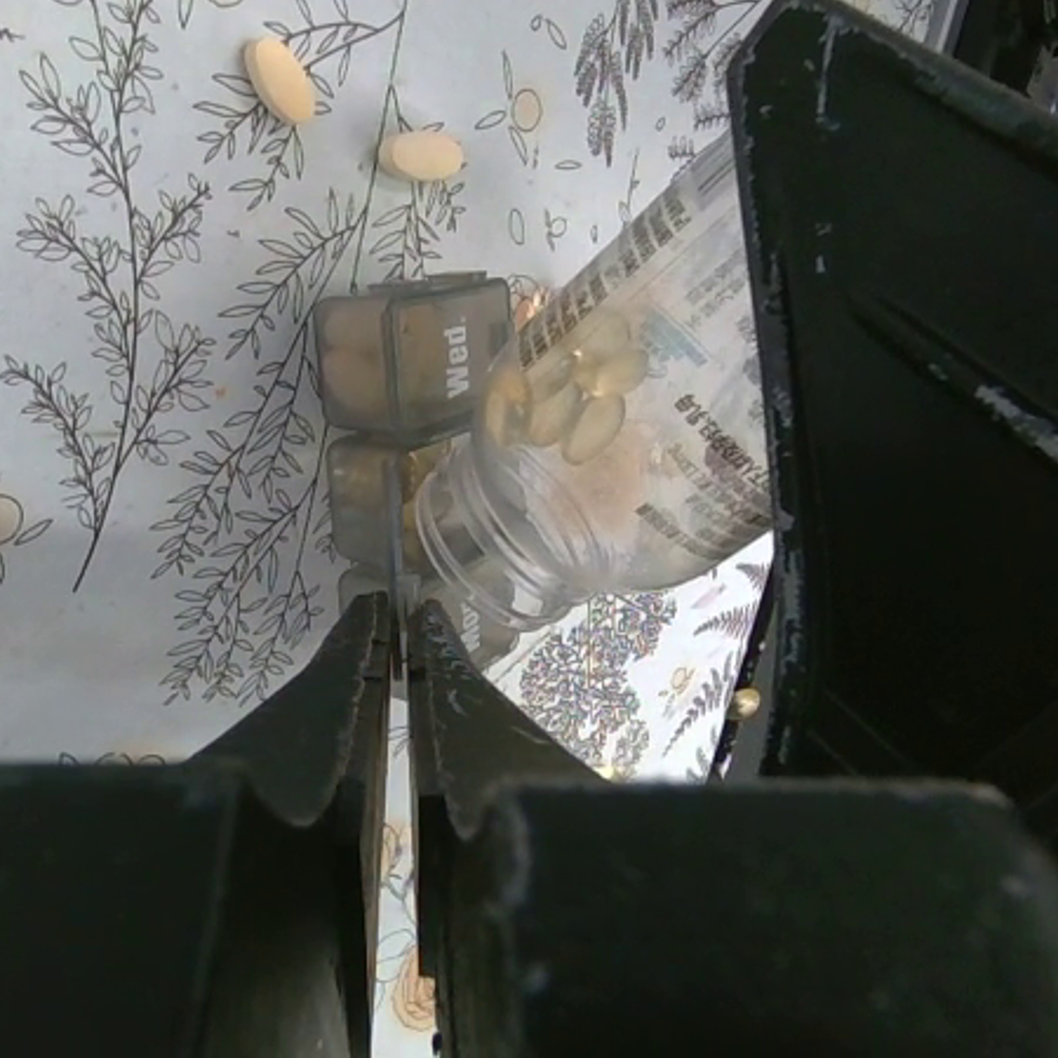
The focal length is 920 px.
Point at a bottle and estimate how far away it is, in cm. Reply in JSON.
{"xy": [605, 471], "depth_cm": 13.7}
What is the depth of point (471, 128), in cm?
20.1
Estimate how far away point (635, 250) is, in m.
0.130
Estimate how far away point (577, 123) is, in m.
0.220
